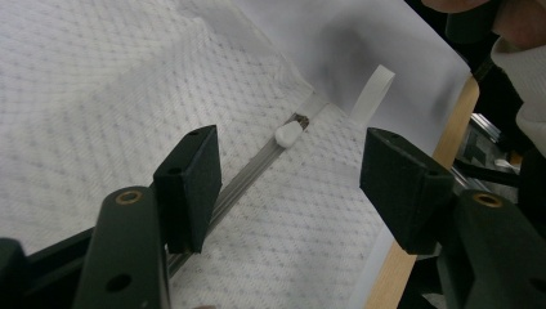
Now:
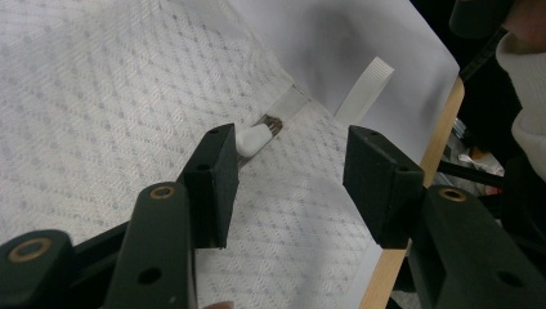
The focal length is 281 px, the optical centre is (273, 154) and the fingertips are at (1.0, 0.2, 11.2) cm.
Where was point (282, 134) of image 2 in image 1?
[309, 129]
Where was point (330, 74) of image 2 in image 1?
[345, 81]
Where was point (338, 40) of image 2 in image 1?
[350, 54]
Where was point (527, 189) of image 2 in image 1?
[542, 180]
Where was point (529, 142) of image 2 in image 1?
[532, 129]
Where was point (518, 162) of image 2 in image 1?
[533, 156]
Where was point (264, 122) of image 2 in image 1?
[295, 120]
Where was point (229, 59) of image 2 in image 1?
[264, 72]
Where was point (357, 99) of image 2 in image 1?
[366, 101]
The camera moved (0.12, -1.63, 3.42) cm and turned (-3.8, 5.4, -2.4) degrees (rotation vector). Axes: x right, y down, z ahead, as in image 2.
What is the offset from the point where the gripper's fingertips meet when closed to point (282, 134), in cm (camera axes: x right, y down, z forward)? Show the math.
Match in image 1: (309, 129)
Lens distortion: small
Corrected for the turn = (309, 129) rotated by (3.8, -5.4, 2.4) degrees = (284, 111)
Shift in y = 111 - 134 = -23 px
Pixels from centre = 111 - 154 = -43 px
Depth = (focal length * move down - pixels from centre * move ahead) / shift = (281 * (-1.63) - (-43) * 3.42) / (-23) = (-458.03 - (-147.06)) / (-23) = -310.97 / (-23) = 13.5 cm
Right of the camera = (x - centre x) * depth / focal length = (282 - 273) * 13.5 / 281 = 0.4 cm
Down from the camera = (y - centre y) * depth / focal length = (134 - 154) * 13.5 / 281 = -1.0 cm
Offset = (right, down, depth) - fingertips = (0.4, -1.0, 13.5) - (1.0, 0.2, 11.2) = (-0.6, -1.2, 2.3) cm
Between the fingers? no
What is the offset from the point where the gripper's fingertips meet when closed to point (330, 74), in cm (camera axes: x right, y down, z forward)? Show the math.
Match in image 1: (345, 81)
Lens distortion: small
Corrected for the turn = (345, 81) rotated by (3.8, -5.4, 2.4) degrees = (322, 65)
Shift in y = 65 - 74 = -9 px, too small to triangulate
Depth by eye ≈ 17.4 cm
Right of the camera = (x - centre x) * depth / focal length = (330 - 273) * 17.4 / 281 = 3.5 cm
Down from the camera = (y - centre y) * depth / focal length = (74 - 154) * 17.4 / 281 = -5.0 cm
Offset = (right, down, depth) - fingertips = (3.5, -5.0, 17.4) - (1.0, 0.2, 11.2) = (2.5, -5.2, 6.2) cm
Between the fingers? no
